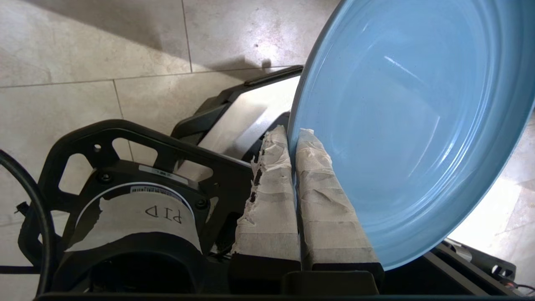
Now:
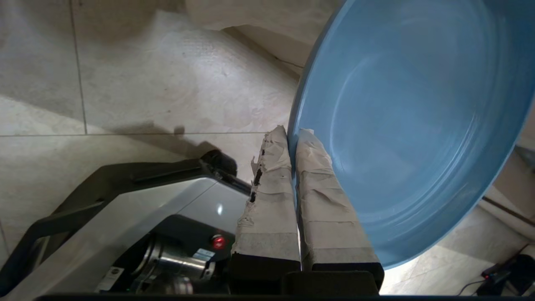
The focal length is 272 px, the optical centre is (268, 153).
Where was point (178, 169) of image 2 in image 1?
[284, 72]
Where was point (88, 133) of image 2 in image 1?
[193, 71]
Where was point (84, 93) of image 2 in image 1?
[188, 33]
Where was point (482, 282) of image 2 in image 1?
out of view
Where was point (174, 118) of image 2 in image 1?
[262, 52]
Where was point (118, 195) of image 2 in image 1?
[239, 95]
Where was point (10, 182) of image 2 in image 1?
[138, 120]
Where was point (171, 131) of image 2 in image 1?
[259, 65]
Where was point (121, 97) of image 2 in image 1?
[217, 34]
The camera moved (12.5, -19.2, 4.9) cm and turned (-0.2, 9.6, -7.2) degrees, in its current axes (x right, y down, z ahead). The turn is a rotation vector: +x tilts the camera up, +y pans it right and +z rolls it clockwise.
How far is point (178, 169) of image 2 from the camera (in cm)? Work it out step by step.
Same point in image 1: (284, 72)
Lens distortion: small
With the camera's turn undone = (284, 72) rotated by (0.2, -9.6, 7.2) degrees = (249, 71)
Shift in y = 71 - 169 = -98 px
Pixels from centre = 71 - 153 = -82 px
Depth = (focal length * move down - pixels from centre * move ahead) / shift = (272 * (-19.2) - (-82) * 4.9) / (-98) = (-5222.4 - (-401.8)) / (-98) = -4820.6 / (-98) = 49.2 cm
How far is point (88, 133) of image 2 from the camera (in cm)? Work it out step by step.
Same point in image 1: (193, 71)
Lens distortion: small
With the camera's turn undone = (193, 71) rotated by (0.2, -9.6, 7.2) degrees = (153, 53)
Shift in y = 53 - 133 = -80 px
Pixels from centre = 53 - 153 = -100 px
Depth = (focal length * move down - pixels from centre * move ahead) / shift = (272 * (-19.2) - (-100) * 4.9) / (-80) = (-5222.4 - (-490)) / (-80) = -4732.4 / (-80) = 59.2 cm
